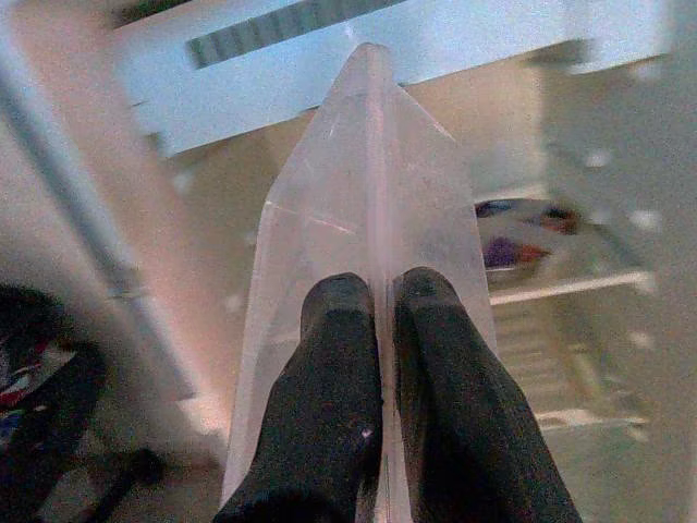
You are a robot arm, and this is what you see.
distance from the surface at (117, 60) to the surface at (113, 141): 5.8 centimeters
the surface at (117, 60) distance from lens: 30.1 centimeters
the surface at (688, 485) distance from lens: 39.3 centimeters
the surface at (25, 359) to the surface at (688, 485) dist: 99.0 centimeters
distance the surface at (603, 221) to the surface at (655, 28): 19.8 centimeters
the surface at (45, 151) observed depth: 25.9 centimeters
